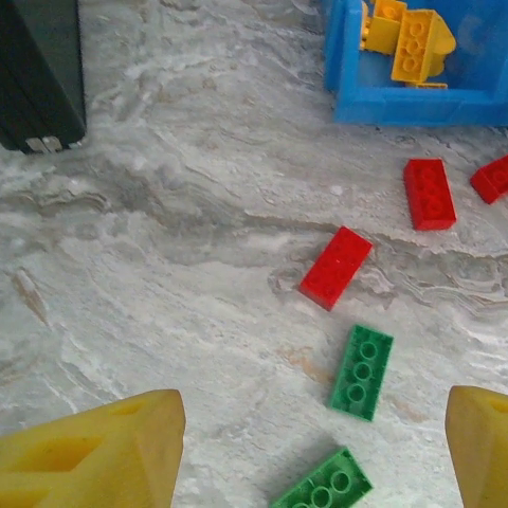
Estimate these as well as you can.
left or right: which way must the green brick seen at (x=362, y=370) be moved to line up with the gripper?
Left
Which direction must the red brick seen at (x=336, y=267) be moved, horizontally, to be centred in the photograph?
Left
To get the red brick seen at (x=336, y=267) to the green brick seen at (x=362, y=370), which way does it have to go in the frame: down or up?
Down
